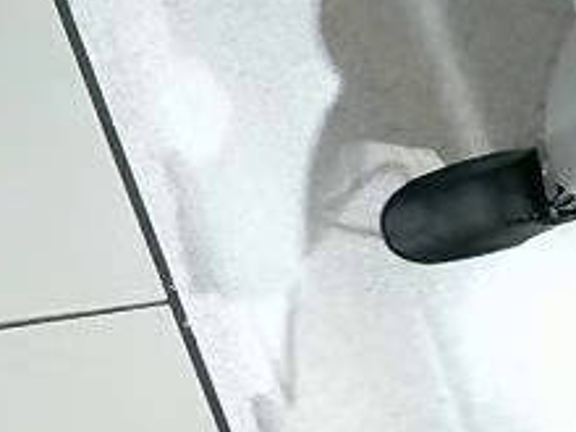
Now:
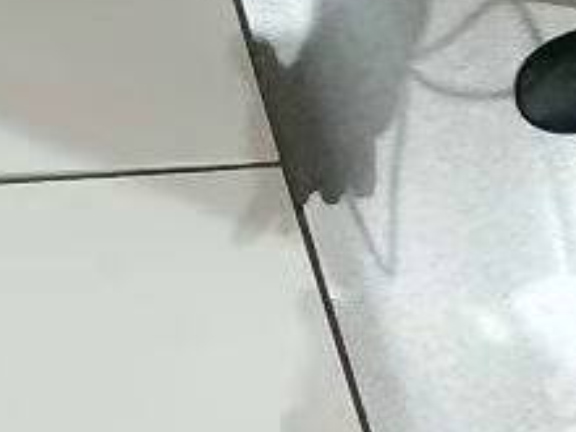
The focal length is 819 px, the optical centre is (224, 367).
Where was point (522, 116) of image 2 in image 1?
[389, 249]
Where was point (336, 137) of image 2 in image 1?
[223, 273]
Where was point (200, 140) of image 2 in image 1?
[83, 288]
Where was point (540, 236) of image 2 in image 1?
[420, 356]
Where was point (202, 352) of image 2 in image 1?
out of view
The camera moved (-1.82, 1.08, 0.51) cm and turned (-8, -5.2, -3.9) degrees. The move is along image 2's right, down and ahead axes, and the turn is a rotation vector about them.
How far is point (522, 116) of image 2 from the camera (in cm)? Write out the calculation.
Same point in image 1: (389, 249)
Lens distortion: too large to triangulate
Depth ~ 55.9 cm
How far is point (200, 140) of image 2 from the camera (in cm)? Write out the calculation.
Same point in image 1: (83, 288)
Lens distortion: small
Corrected for the turn = (83, 288) rotated by (8, 5.2, 3.9) degrees = (166, 165)
Parallax in x = 166 - 200 = -34 px
Pixels from centre = 166 - 224 = -58 px
Depth = (focal length * move right - pixels from centre * move ahead) / parallax = (819 * (-1.82) - (-58) * 0.51) / (-34) = (-1490.58 - (-29.58)) / (-34) = -1461 / (-34) = 43.0 cm
